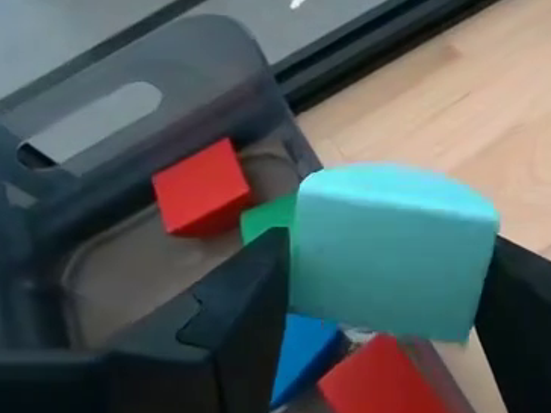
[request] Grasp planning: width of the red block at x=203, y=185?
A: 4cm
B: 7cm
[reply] A: 4cm
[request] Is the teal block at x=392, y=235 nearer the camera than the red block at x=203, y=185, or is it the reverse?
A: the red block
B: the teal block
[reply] B: the teal block
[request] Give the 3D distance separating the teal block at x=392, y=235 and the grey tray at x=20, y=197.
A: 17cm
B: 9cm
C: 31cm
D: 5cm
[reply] A: 17cm
